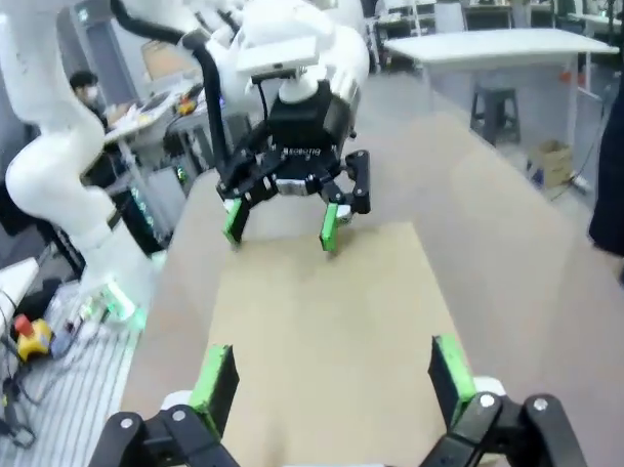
Out of point (369, 140) and point (534, 219), closest to the camera is point (534, 219).
Out of point (133, 194) and point (377, 72), closest to the camera is point (133, 194).
Out of point (433, 22) and point (292, 317), closest to the camera is point (292, 317).
